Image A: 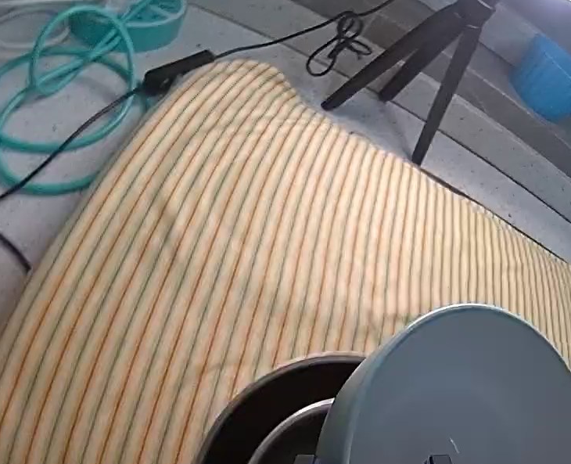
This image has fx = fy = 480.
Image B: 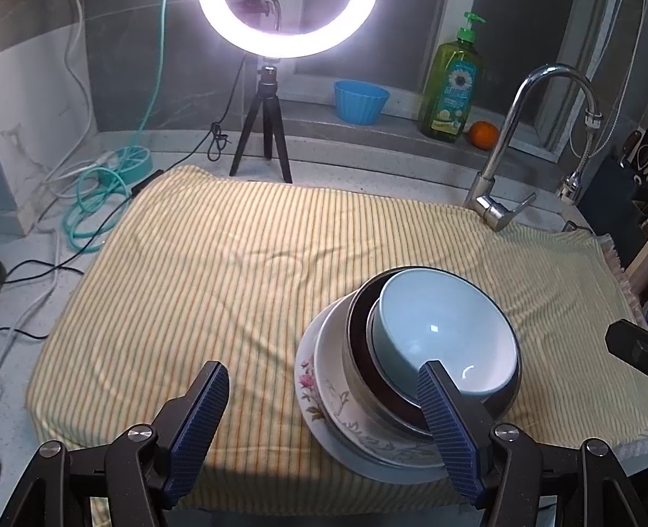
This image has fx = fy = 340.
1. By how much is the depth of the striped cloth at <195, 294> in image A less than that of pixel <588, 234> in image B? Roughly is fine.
27 centimeters
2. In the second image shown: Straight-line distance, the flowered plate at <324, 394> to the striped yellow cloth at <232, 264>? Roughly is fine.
21 centimeters
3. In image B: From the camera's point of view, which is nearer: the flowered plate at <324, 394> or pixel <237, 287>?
the flowered plate at <324, 394>
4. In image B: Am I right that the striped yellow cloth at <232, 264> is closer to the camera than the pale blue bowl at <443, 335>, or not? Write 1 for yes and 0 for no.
0
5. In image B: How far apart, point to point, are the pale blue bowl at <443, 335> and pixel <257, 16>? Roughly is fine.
50 centimeters
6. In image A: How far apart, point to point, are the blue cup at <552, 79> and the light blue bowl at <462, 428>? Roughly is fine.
47 centimeters
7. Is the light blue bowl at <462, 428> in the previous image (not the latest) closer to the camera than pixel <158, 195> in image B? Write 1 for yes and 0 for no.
1
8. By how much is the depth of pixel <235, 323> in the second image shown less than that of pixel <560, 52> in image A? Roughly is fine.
20 centimeters
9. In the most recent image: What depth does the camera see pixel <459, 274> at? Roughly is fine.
43 centimeters
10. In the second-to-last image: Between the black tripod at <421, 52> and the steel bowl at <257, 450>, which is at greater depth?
the black tripod
